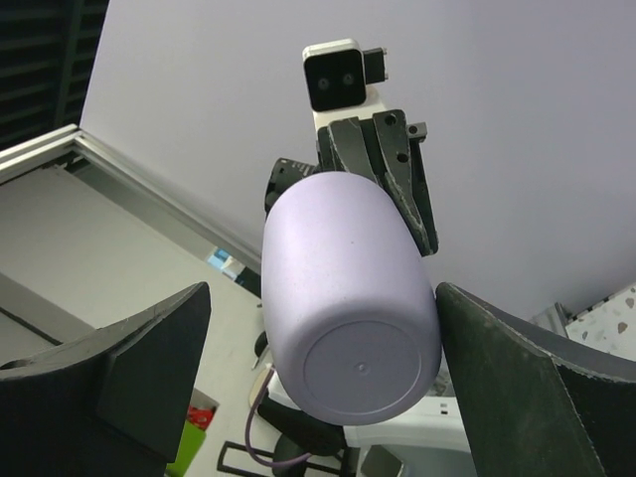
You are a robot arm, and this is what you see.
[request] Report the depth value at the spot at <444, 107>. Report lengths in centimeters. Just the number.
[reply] 56.8
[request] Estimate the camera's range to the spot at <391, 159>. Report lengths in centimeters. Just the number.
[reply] 24.3
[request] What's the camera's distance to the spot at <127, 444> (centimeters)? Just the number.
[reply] 8.9
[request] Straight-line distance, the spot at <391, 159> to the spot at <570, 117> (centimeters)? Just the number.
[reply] 43.7
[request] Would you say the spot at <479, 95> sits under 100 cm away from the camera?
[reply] Yep
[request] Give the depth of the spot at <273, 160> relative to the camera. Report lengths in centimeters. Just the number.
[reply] 67.9
